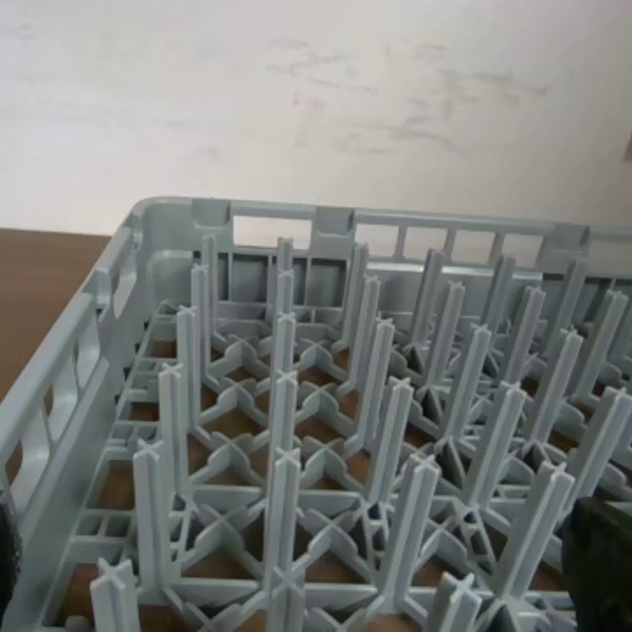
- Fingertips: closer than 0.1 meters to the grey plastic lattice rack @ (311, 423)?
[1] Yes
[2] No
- [2] No
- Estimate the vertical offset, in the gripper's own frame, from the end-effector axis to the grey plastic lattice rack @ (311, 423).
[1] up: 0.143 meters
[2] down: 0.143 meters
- [2] down: 0.143 meters
